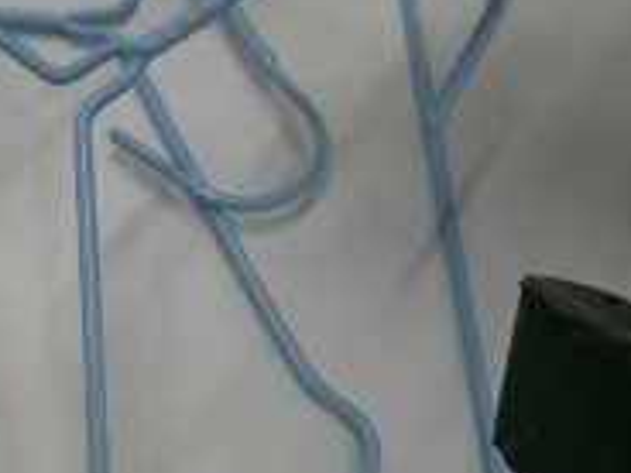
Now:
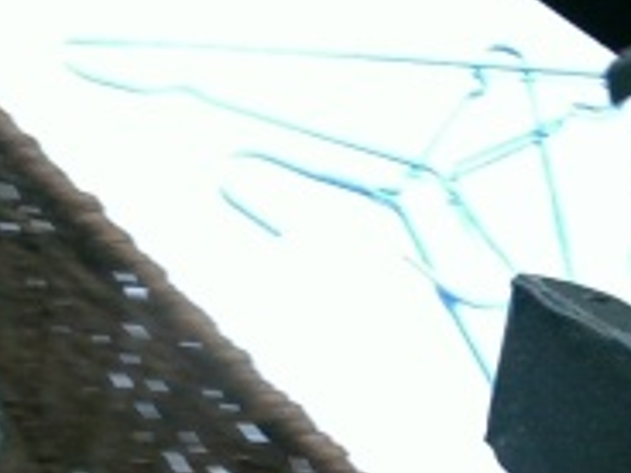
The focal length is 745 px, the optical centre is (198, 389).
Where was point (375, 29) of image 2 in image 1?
out of view
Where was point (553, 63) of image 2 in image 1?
out of view
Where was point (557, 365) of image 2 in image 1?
on the gripper
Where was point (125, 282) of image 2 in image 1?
out of view
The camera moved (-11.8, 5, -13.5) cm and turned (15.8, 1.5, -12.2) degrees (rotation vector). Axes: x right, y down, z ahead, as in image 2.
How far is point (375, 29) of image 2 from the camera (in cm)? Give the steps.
Same point in image 1: out of view, so can't triangulate
Estimated depth ≈ 48.6 cm
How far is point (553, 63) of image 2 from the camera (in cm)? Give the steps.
Same point in image 1: out of view, so can't triangulate
Estimated depth ≈ 52.1 cm
